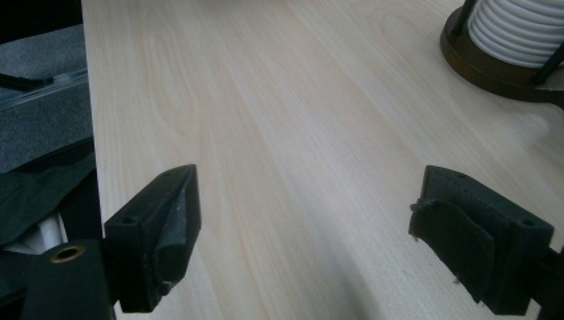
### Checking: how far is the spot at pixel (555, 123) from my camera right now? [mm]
183 millimeters.

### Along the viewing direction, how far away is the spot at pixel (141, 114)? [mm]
213 millimeters.

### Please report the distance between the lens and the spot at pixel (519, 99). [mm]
193 millimeters.

